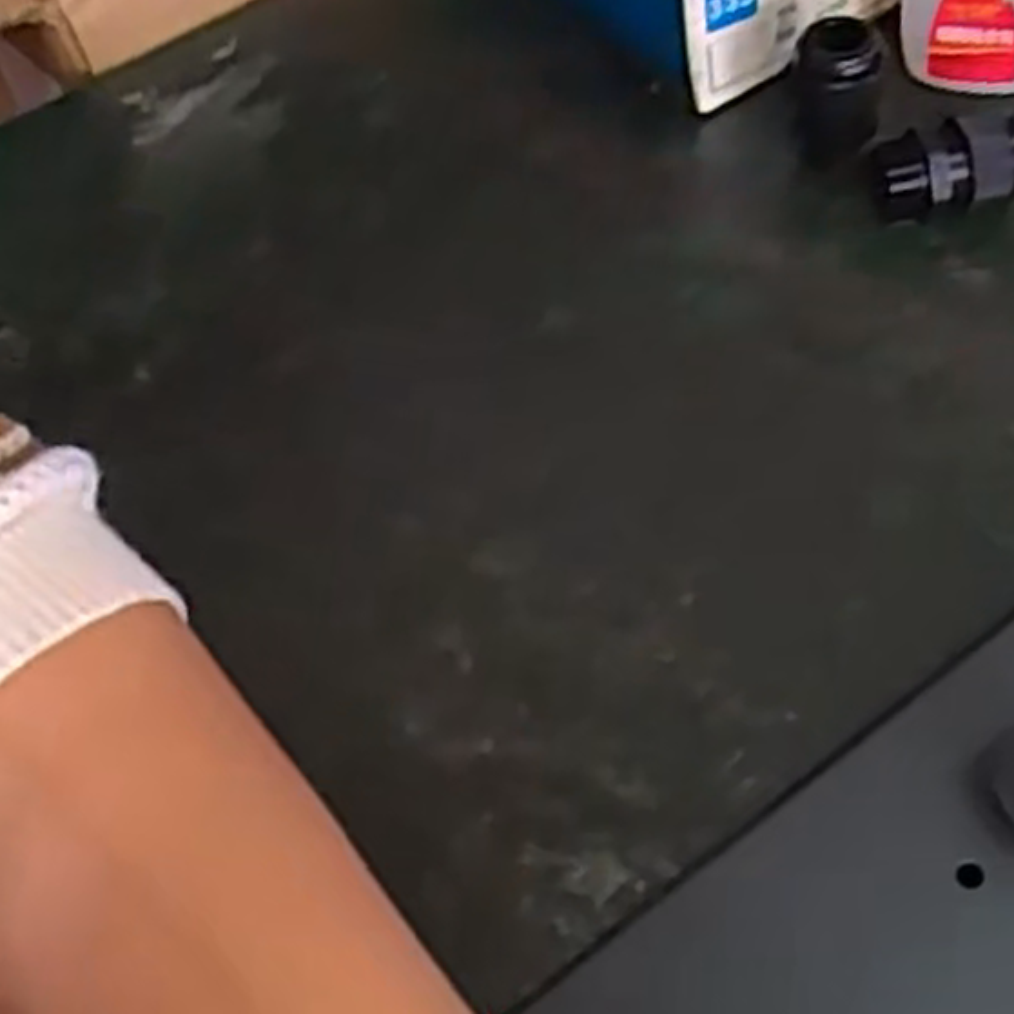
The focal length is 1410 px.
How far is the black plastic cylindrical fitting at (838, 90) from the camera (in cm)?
40.9
